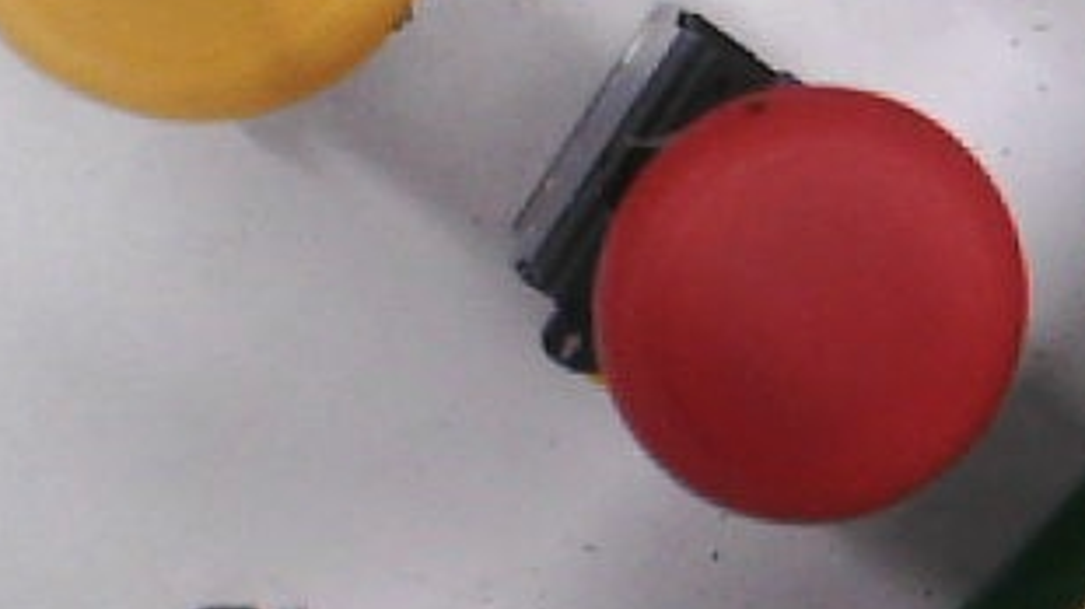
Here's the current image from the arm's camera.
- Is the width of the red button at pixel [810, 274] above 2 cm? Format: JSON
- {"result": true}
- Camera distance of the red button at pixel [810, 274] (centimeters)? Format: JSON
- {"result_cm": 14.6}
